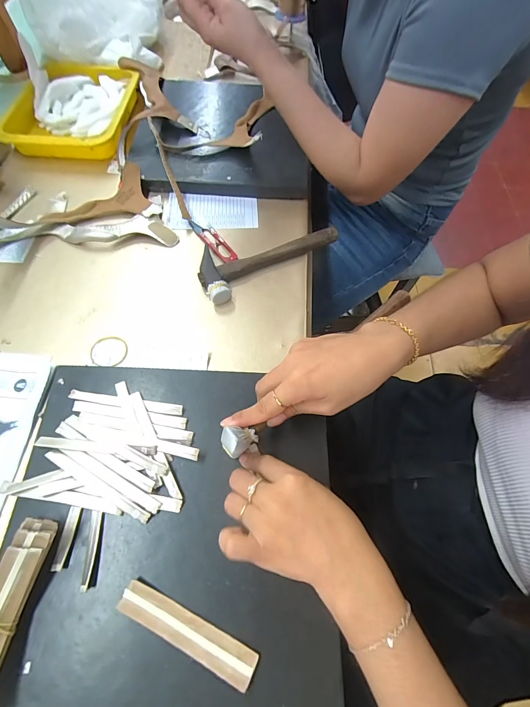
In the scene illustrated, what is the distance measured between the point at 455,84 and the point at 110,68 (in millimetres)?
620

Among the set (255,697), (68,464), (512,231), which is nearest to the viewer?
(255,697)

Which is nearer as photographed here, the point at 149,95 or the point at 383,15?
the point at 383,15

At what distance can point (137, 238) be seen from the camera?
1.549 ft

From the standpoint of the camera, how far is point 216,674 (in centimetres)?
25.3

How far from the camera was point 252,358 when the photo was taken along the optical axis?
1.338ft

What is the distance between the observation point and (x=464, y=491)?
0.33 metres

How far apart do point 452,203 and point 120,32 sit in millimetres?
726

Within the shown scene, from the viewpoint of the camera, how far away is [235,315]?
43.0 centimetres

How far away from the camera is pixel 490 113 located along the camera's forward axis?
44.1 cm

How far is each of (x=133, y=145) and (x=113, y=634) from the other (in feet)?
2.25

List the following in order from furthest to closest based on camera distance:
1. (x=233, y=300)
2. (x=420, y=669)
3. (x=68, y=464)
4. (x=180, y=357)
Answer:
1. (x=233, y=300)
2. (x=180, y=357)
3. (x=68, y=464)
4. (x=420, y=669)

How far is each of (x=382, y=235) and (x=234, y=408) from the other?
0.48m

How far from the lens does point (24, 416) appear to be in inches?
14.08

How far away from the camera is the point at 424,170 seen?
531 millimetres

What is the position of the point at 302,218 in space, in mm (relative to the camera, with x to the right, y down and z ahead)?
(59, -217, 512)

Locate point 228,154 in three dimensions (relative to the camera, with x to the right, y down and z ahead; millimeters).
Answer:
(-61, -335, 538)

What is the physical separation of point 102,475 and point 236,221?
1.304 ft

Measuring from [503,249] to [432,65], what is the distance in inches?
8.30

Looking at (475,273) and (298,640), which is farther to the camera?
(475,273)

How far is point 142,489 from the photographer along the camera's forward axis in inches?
12.07

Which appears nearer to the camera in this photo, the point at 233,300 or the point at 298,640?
the point at 298,640

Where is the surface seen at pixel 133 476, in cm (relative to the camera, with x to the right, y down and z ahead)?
(-12.8, 12.0, 31.2)
